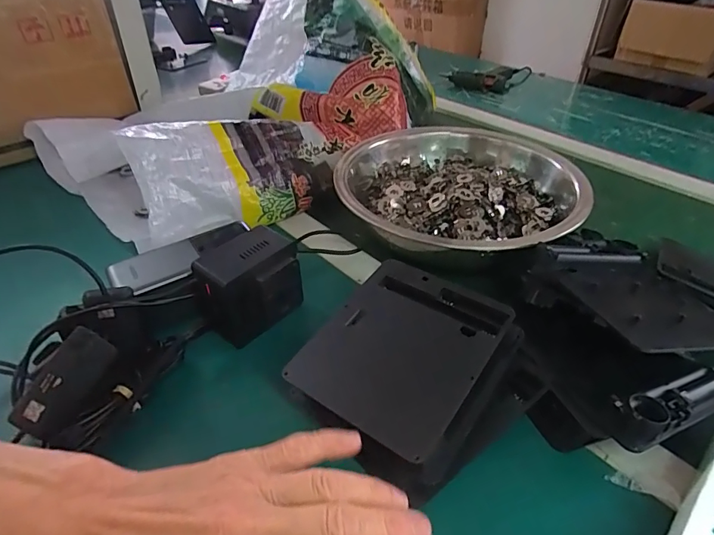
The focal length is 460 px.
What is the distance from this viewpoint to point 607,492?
28.3 cm

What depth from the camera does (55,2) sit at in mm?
593

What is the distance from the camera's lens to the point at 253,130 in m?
0.532

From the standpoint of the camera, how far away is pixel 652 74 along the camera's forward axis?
169.9cm

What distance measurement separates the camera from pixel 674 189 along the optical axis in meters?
0.612

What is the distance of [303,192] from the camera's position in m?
0.539

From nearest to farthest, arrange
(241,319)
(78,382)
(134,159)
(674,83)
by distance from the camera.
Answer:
1. (78,382)
2. (241,319)
3. (134,159)
4. (674,83)

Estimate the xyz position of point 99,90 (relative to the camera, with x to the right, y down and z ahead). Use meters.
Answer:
(-0.383, -0.263, 0.680)

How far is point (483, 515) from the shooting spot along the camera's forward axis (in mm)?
269

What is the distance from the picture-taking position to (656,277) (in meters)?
0.382

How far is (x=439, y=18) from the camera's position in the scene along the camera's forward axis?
235.0 centimetres

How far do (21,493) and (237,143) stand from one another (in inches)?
15.07

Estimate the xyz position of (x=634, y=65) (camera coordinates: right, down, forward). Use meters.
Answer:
(1.037, -0.756, 1.707)

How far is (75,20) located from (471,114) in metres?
0.631

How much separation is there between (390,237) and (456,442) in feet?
0.729

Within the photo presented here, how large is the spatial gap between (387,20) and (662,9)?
1428 millimetres

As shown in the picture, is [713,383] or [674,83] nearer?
[713,383]

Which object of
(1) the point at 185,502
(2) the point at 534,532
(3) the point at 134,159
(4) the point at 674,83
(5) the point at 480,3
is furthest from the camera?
(5) the point at 480,3

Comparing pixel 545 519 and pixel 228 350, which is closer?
pixel 545 519

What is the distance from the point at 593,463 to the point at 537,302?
0.124m

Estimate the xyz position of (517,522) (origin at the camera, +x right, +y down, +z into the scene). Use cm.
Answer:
(9.4, 15.0, 26.9)

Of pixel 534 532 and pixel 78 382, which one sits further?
pixel 78 382

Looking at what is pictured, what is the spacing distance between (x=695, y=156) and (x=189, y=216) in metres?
0.719
